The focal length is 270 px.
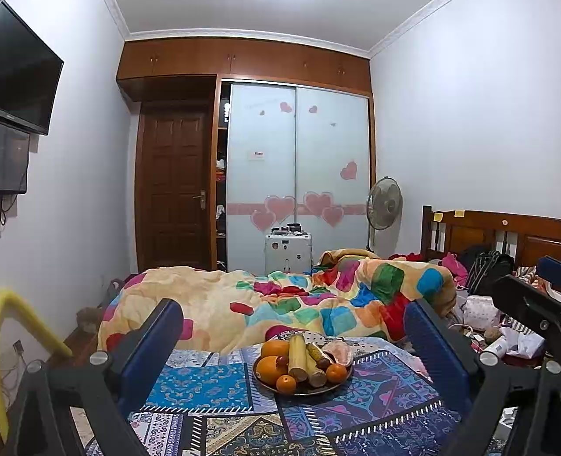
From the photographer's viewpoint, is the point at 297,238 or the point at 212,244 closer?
the point at 297,238

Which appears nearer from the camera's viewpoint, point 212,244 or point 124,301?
point 124,301

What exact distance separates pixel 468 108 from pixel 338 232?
157.5 centimetres

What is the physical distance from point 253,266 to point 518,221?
2.04 meters

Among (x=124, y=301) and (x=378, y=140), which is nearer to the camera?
(x=124, y=301)

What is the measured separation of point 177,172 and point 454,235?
2.62 meters

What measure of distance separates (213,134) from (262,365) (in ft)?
6.90

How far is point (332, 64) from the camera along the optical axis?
2.32 m

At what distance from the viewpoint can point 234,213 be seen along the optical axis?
230.7cm

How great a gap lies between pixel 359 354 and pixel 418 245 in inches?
65.07

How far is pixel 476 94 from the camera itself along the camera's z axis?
120.2 centimetres

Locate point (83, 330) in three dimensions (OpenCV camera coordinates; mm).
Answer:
(-1353, 697, 1384)

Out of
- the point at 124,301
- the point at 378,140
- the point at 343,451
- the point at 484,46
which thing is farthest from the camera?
the point at 378,140

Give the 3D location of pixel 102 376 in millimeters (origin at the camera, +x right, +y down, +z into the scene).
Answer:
(-59, 49, 64)

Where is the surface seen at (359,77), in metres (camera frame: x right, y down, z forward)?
(0.800, -1.553, 2.396)

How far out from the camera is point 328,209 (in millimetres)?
2453

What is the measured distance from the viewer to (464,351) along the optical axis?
0.07 metres

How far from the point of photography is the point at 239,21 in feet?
6.27

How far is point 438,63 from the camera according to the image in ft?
4.81

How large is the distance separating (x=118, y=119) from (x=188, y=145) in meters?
0.84

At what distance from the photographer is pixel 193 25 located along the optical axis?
190.9 centimetres

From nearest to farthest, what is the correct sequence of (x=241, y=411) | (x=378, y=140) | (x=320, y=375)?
(x=241, y=411), (x=320, y=375), (x=378, y=140)

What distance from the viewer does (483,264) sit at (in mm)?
1035
